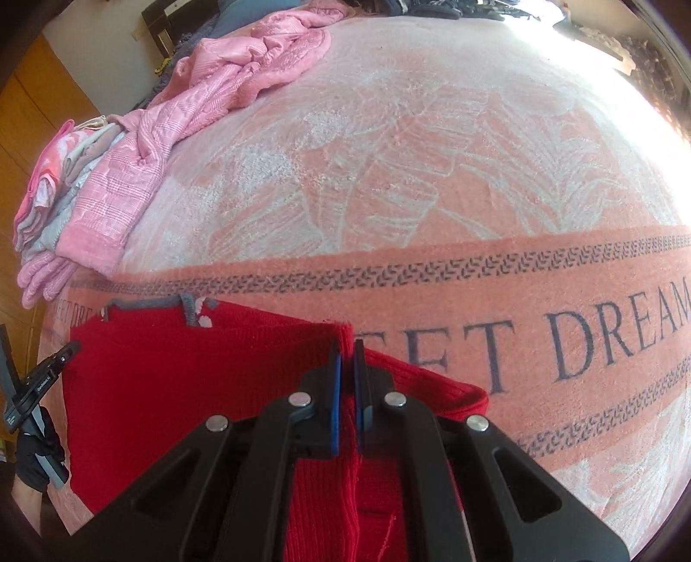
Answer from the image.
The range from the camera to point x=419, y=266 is 15.7cm.
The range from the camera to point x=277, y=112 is 27.9cm.
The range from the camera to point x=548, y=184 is 15.4cm.
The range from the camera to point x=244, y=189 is 22.6cm.
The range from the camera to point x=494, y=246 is 14.9cm.
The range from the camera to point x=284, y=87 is 31.5cm.
